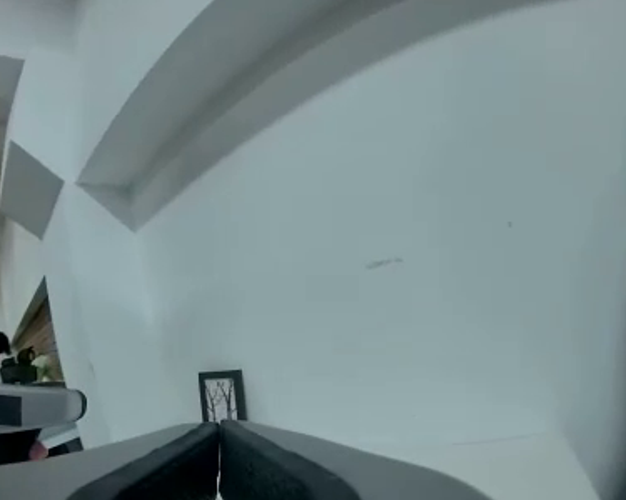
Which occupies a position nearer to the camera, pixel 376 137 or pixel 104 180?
pixel 376 137

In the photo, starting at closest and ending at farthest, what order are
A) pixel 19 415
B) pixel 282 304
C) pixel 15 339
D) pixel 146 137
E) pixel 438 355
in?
1. pixel 19 415
2. pixel 438 355
3. pixel 282 304
4. pixel 146 137
5. pixel 15 339

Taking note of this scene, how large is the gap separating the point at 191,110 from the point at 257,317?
0.48 metres

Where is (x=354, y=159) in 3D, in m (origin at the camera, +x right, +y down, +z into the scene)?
(0.066, -0.136, 0.400)

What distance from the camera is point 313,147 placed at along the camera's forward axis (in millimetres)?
425

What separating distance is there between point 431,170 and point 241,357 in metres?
0.45

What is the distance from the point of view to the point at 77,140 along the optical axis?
1.588 ft

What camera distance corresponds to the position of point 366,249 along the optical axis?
1.272 feet

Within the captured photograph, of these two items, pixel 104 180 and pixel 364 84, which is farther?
pixel 104 180

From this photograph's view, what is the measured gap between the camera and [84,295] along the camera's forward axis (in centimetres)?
41.7

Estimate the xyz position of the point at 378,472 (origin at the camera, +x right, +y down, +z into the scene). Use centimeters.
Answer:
(2.4, 6.1, 5.8)

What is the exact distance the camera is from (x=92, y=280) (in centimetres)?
44.8

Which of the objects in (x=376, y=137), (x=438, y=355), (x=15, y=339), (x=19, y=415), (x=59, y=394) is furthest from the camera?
(x=15, y=339)

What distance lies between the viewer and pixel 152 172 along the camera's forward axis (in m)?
0.58

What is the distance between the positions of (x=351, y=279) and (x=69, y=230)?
65.0 centimetres

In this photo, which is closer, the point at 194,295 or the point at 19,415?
the point at 19,415

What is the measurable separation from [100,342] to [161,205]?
0.38 metres

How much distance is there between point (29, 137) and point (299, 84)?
27.68 inches

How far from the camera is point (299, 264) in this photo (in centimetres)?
42.4

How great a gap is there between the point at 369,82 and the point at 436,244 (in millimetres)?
261

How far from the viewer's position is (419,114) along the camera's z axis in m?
0.37

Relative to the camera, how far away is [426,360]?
34.4 centimetres

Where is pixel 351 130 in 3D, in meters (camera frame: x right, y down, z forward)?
(0.065, -0.183, 0.403)
